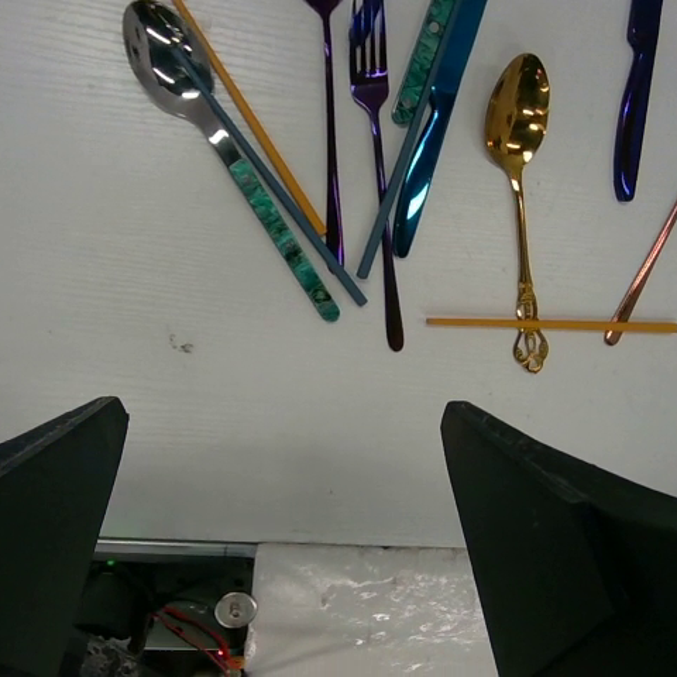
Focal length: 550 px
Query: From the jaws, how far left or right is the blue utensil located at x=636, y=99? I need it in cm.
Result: right 22.1
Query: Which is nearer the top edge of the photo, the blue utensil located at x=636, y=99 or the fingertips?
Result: the blue utensil located at x=636, y=99
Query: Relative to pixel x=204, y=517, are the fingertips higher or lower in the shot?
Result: higher
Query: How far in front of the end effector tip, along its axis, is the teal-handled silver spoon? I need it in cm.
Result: 22.9
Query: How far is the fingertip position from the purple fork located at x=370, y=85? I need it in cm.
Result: 25.8
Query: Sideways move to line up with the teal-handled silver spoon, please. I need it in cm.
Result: left 7.8
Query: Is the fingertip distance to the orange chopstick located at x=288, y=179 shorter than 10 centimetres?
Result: nope
